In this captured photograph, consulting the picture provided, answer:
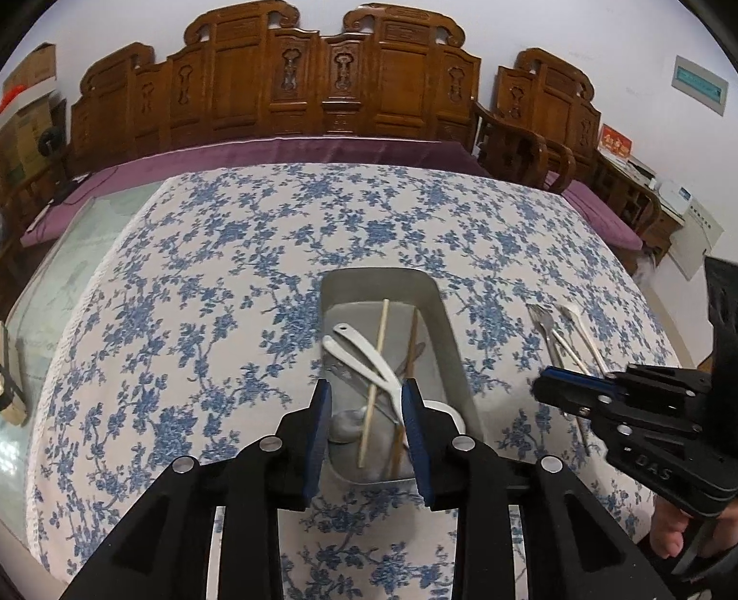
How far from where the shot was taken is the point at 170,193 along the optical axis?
50.1cm

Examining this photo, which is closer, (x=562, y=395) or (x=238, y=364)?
(x=562, y=395)

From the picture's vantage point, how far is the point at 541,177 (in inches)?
28.76

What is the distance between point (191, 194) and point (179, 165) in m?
0.602

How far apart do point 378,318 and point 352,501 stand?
0.644ft

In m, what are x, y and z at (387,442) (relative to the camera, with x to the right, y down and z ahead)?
(0.016, 0.126, 0.241)

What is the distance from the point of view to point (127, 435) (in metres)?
0.201

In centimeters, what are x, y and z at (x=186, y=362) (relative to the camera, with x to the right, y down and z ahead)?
(-19.7, 6.5, 26.9)

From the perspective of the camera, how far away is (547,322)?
0.360m

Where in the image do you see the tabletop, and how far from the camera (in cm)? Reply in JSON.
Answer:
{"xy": [224, 237], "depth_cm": 40.6}

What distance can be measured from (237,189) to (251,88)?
837mm

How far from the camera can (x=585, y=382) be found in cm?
13.5

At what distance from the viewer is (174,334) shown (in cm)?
28.9

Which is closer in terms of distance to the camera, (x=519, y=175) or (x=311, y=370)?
(x=311, y=370)

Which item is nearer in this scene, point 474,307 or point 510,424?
point 510,424

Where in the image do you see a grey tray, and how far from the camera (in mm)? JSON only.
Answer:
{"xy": [445, 319], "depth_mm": 290}

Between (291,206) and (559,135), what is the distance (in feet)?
4.892

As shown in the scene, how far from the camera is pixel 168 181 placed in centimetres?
54.1

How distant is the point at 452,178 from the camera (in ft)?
2.080
